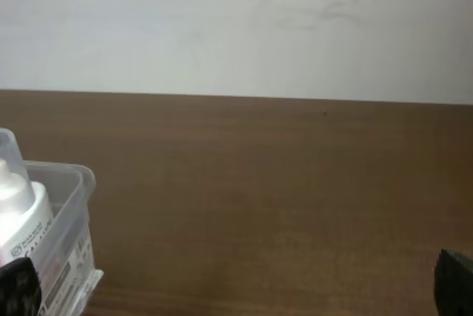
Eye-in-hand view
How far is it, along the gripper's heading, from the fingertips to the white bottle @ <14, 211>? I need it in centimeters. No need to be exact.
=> I'd say 11 centimeters.
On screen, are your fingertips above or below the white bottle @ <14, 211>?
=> In the photo, the fingertips are below the white bottle @ <14, 211>.
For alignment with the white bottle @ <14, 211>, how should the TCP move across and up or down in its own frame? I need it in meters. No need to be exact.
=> Shift 0.12 meters left and 0.06 meters down.
